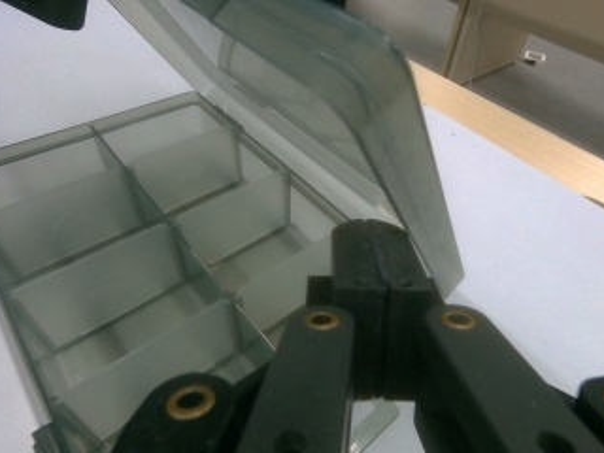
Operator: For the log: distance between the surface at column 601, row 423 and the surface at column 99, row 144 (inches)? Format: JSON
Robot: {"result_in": 10}
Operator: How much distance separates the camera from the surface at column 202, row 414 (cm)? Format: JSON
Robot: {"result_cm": 5}
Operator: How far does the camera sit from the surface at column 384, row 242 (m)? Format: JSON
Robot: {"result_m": 0.09}
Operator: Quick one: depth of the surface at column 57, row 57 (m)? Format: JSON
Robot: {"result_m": 0.37}
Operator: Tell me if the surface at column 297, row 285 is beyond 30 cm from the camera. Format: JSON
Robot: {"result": false}
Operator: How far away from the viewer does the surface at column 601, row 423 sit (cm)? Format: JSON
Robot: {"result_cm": 5}
